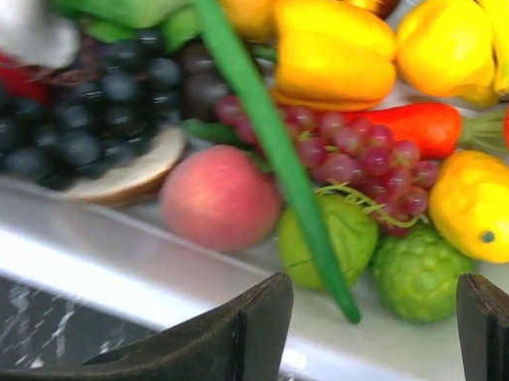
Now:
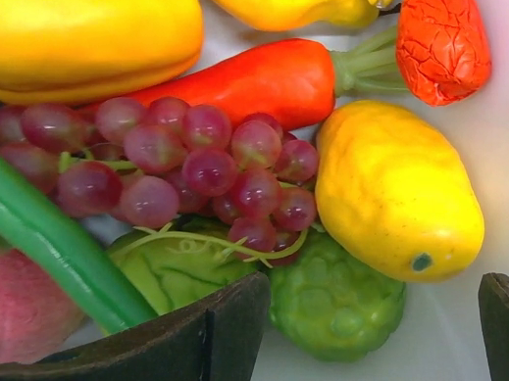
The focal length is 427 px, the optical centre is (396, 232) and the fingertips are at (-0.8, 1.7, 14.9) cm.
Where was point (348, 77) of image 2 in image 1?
[468, 134]
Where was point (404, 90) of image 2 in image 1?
[503, 149]
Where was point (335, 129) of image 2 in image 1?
[452, 161]
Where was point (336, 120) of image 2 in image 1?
[454, 156]
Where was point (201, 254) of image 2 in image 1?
[355, 207]
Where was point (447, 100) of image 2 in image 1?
out of view
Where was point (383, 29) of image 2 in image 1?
[499, 110]
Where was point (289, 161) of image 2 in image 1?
[418, 172]
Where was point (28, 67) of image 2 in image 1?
[303, 86]
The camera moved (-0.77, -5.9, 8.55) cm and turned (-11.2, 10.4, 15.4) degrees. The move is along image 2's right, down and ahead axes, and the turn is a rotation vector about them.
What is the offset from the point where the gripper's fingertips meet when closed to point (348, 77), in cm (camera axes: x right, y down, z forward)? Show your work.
Match in image 1: (468, 134)
Lens distortion: small
Without the rotation = (468, 134) rotated by (11.2, -10.4, -15.4) degrees = (351, 36)
Disparity in y = 36 − 77 = -41 px
Pixels from centre = 36 − 232 = -196 px
Depth = (focal length × move down − pixels from centre × move ahead) ÷ disparity = (427 × (-5.9) − (-196) × 8.55) ÷ (-41) = (-2519.3 − (-1675.8)) ÷ (-41) = -843.5 ÷ (-41) = 20.6 cm
Right of the camera = (x − centre x) × depth ÷ focal length = (348 − 396) × 20.6 ÷ 427 = -2.3 cm
Down from the camera = (y − centre y) × depth ÷ focal length = (77 − 232) × 20.6 ÷ 427 = -7.5 cm
Offset = (right, down, depth) − fingertips = (-2.3, -7.5, 20.6) − (-0.8, 1.7, 14.9) = (-1.5, -9.2, 5.7) cm
Would the fingertips close on that exact spot? no
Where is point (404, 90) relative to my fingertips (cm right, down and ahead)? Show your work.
Match in image 1: (503, 149)
Lens distortion: small
Without the rotation = (503, 149) rotated by (11.2, -10.4, -15.4) degrees = (390, 45)
Disparity in y = 45 − 90 = -45 px
Pixels from centre = 45 − 232 = -187 px
Depth = (focal length × move down − pixels from centre × move ahead) ÷ disparity = (427 × (-5.9) − (-187) × 8.55) ÷ (-45) = (-2519.3 − (-1598.85)) ÷ (-45) = -920.45 ÷ (-45) = 20.5 cm
Right of the camera = (x − centre x) × depth ÷ focal length = (404 − 396) × 20.5 ÷ 427 = 0.4 cm
Down from the camera = (y − centre y) × depth ÷ focal length = (90 − 232) × 20.5 ÷ 427 = -6.8 cm
Offset = (right, down, depth) − fingertips = (0.4, -6.8, 20.5) − (-0.8, 1.7, 14.9) = (1.2, -8.5, 5.6) cm
Would the fingertips close on that exact spot? no
